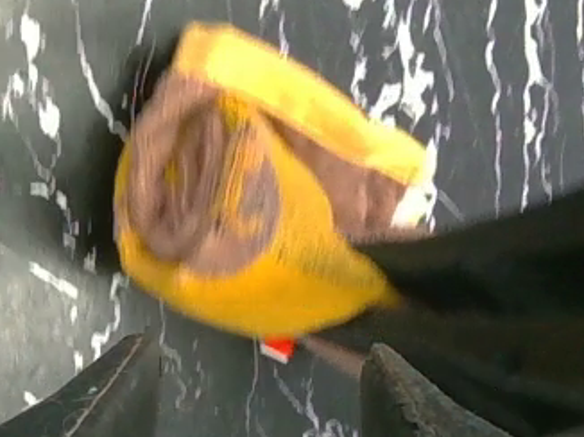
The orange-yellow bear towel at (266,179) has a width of 7 cm.
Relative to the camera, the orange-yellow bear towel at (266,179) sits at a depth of 20 cm.
